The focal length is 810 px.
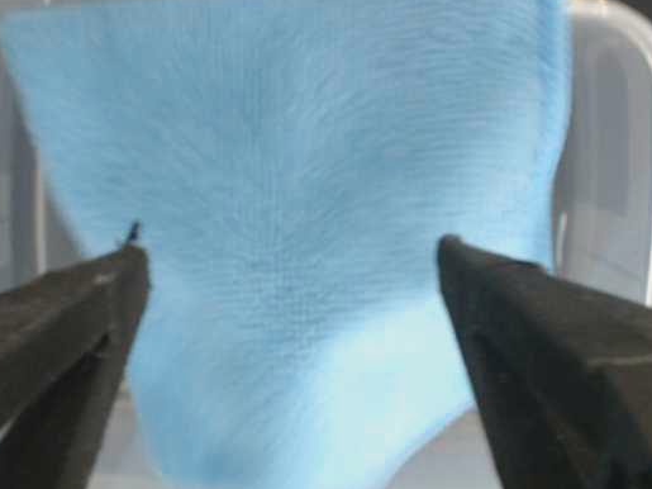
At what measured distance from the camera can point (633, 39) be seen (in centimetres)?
24.1

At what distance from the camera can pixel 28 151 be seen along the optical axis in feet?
0.94

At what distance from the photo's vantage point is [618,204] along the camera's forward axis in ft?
0.95

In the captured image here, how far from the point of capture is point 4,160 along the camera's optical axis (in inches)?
11.04

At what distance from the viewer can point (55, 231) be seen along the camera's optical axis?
0.960 ft

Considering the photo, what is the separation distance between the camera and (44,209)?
0.957 ft

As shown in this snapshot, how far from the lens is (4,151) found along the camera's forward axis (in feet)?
0.92

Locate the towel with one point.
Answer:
(300,128)

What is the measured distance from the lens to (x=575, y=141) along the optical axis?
297mm

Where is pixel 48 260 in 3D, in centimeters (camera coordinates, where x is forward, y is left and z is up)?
(29.4, 10.2, -0.6)

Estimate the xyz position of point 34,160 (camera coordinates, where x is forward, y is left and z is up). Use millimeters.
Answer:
(290, 106, 31)

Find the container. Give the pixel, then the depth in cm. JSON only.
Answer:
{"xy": [627, 23], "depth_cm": 23.8}
